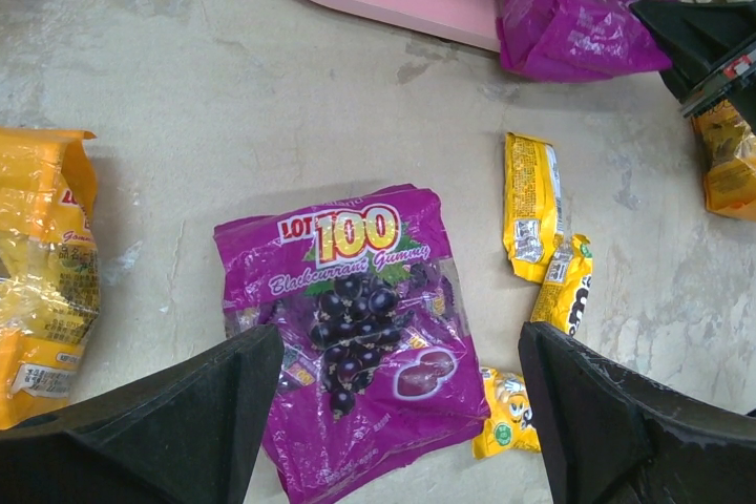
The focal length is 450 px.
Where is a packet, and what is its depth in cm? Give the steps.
Position in the image: (531, 223)
Endpoints: (532, 280), (536, 139)
Size in pixels = √((536 − 532)² + (280 − 139)²) = 141 px
True size ≈ 11.6 cm
Depth = focal length × true size ÷ size in pixels = 450 × 11.6 ÷ 141 = 37.0 cm
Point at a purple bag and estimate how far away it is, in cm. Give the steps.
Position in the image: (574, 41)
Endpoints: (501, 40), (653, 40)
Size in pixels = 653 − 501 = 152 px
True size ≈ 11.5 cm
Depth = focal length × true size ÷ size in pixels = 450 × 11.5 ÷ 152 = 34.0 cm
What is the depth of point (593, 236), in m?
0.417
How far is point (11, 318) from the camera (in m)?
0.192
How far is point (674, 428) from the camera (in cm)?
6.4
